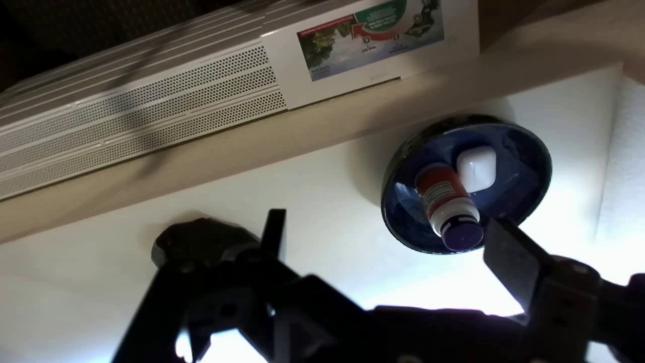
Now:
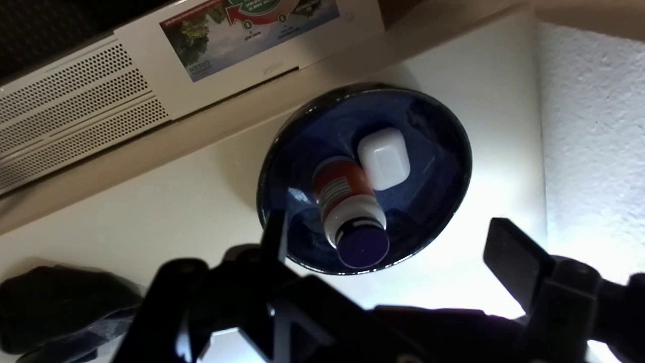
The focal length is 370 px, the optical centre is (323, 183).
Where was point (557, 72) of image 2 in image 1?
[632, 119]
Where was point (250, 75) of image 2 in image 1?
[358, 80]
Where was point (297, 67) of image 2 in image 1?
[399, 77]
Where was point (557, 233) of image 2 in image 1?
[605, 241]
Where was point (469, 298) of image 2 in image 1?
hidden
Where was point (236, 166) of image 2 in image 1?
[358, 160]
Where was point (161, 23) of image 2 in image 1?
[298, 33]
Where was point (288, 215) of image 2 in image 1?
[394, 203]
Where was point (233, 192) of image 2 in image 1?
[349, 179]
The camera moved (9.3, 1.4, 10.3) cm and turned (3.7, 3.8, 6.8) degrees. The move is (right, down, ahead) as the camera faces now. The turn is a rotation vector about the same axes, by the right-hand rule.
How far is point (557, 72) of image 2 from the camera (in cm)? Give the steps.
Same point in image 1: (632, 119)
Lens distortion: small
Without the rotation = (632, 119) rotated by (-3.7, -3.8, -6.8) degrees = (582, 113)
Disparity in y = 113 - 72 = 41 px
Pixels from centre = 113 - 183 = -70 px
Depth = (focal length × move down - pixels from centre × move ahead) / disparity = (370 × 1.4 - (-70) × 10.3) / 41 = (518 - (-721)) / 41 = 1239 / 41 = 30.2 cm
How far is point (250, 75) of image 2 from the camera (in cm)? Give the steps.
Same point in image 1: (358, 80)
Lens distortion: small
Without the rotation = (358, 80) rotated by (-3.7, -3.8, -6.8) degrees = (322, 104)
Disparity in x = 322 - 250 = 72 px
Pixels from centre = 322 - 323 = -1 px
Depth = (focal length × move right - pixels from centre × move ahead) / disparity = (370 × 9.3 - (-1) × 10.3) / 72 = (3441 - (-10.3)) / 72 = 3451.3 / 72 = 47.9 cm
